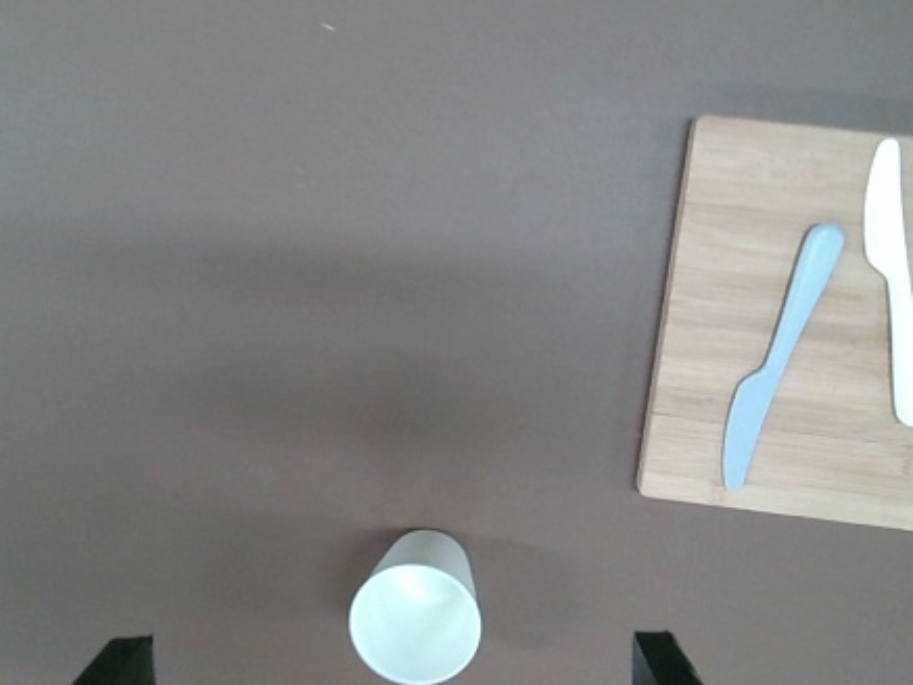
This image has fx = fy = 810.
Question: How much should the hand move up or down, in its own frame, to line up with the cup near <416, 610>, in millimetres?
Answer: down by 147 mm

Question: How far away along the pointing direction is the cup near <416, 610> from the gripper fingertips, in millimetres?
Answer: 340 mm

